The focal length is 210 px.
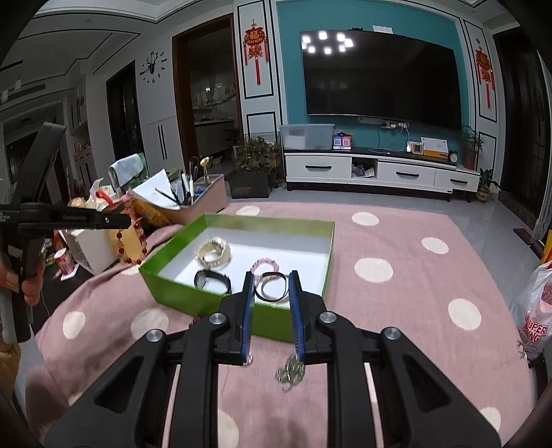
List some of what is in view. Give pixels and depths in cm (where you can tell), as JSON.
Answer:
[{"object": "box", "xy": [270, 322], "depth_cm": 22.8}, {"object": "silver chain", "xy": [291, 370]}, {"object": "red-printed plastic bag", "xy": [538, 310]}]

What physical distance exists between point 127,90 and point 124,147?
3.594 feet

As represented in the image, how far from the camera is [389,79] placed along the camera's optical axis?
4.789 feet

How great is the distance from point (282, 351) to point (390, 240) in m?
0.336

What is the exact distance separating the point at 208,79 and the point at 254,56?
2.396m

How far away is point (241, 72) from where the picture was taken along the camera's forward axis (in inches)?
72.59

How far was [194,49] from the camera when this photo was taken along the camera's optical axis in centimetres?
283.5

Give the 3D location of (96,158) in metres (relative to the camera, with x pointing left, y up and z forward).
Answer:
(2.902, 1.073, 2.465)

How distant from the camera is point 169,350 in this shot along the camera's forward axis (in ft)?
0.202

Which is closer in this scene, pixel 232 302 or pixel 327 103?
pixel 232 302

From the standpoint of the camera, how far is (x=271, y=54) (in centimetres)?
167.7

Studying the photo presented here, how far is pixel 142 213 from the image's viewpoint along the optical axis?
19.38 inches

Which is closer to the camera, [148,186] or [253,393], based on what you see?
[253,393]

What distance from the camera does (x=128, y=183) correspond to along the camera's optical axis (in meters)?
0.590

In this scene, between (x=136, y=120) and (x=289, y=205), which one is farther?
(x=136, y=120)

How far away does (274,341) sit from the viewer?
0.811ft

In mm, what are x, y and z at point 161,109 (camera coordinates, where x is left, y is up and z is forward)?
(1519, 1563, 2291)

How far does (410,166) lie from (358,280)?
5.755 ft
